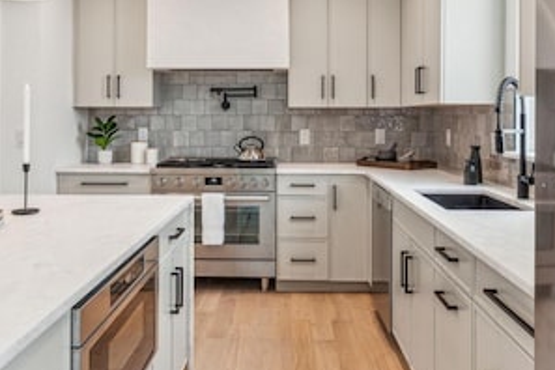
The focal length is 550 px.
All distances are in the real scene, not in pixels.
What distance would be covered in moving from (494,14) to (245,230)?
7.13 ft

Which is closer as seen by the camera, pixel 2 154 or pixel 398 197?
pixel 398 197

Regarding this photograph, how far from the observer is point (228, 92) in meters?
4.47

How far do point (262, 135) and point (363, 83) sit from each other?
0.94m

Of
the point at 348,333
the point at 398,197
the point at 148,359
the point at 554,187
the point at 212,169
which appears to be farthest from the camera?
the point at 212,169

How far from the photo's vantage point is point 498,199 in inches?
106

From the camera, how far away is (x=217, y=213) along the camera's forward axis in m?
3.86

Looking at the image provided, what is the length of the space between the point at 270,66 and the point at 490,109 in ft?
5.29

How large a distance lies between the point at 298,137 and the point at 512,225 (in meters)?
2.71

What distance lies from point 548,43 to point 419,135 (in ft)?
11.8

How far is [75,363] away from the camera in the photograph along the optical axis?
124 centimetres

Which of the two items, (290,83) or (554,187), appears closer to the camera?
(554,187)

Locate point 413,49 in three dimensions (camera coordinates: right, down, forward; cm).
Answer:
(94, -94, 368)

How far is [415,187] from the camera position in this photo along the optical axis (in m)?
2.98

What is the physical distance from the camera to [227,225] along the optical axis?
398 cm

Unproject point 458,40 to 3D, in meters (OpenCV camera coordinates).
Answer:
(1.03, -0.83, 3.05)

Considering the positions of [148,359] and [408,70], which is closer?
[148,359]

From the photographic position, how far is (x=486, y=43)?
3056mm

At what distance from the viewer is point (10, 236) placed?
1665mm

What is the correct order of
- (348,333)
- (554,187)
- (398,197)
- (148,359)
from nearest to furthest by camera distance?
(554,187), (148,359), (398,197), (348,333)

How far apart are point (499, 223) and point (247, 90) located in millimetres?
2848

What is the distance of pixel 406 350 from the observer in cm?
275

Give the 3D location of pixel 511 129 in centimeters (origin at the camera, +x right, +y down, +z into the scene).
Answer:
(126, -31, 297)
